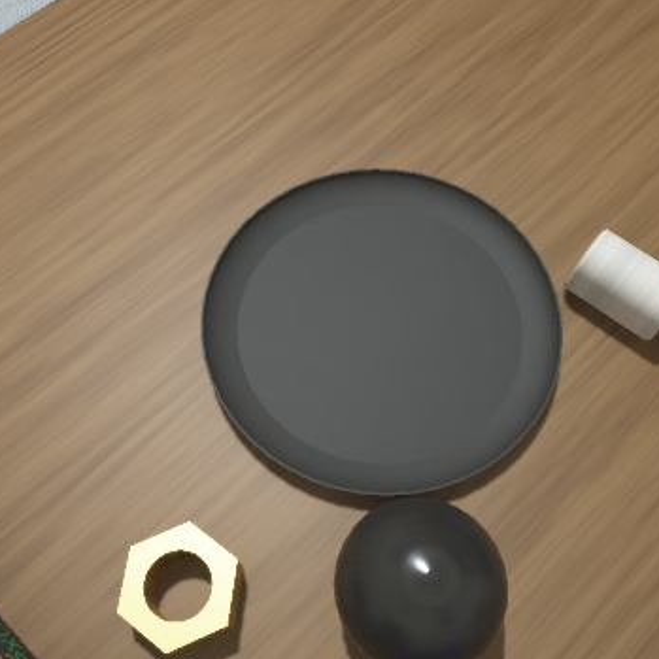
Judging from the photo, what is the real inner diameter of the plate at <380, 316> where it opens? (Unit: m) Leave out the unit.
0.149
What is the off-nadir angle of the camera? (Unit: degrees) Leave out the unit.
25
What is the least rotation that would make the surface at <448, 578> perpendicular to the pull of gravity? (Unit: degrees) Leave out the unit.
10
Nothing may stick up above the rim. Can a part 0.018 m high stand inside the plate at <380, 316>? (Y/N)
N
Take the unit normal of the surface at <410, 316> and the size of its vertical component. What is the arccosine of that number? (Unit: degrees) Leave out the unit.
0
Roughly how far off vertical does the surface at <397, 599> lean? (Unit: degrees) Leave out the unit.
65
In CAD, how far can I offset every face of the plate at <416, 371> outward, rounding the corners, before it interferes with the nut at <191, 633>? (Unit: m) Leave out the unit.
0.037
